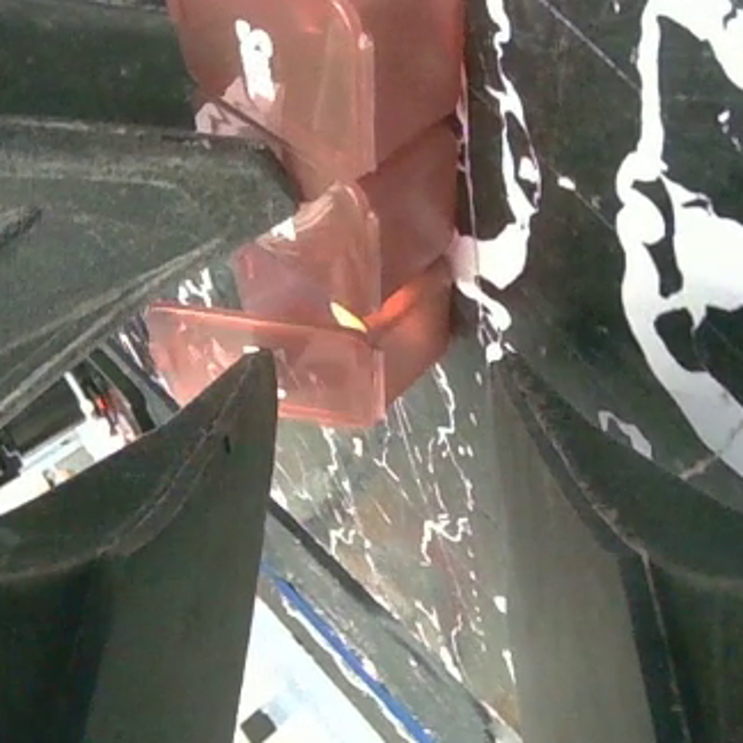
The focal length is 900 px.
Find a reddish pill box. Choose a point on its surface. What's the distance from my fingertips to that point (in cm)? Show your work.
Where the fingertips would meet: at (379, 372), depth ≈ 14.9 cm
Reddish pill box: at (313, 8), depth ≈ 10.7 cm
Ahead = object depth - fingertip depth = 10.7 - 14.9 = -4.2 cm
Right of the fingertips ≈ -0.7 cm
Down from the fingertips ≈ -4.9 cm
Distance = √(ahead² + right² + down²) = √((-4.2)² + (-0.7)² + (-4.9)²) = 6.5 cm
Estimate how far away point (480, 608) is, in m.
0.233
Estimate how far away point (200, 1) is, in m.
0.123
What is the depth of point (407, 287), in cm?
15.0
